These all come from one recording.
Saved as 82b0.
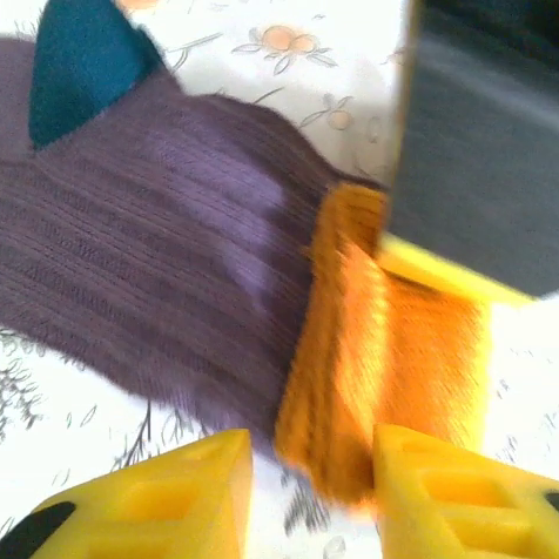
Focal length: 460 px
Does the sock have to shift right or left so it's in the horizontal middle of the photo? left
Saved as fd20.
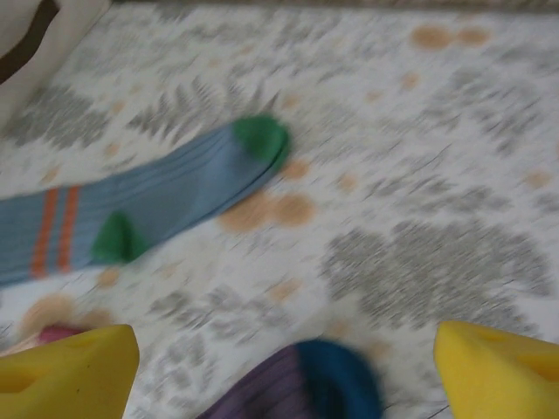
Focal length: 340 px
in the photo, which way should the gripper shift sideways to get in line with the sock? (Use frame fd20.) left
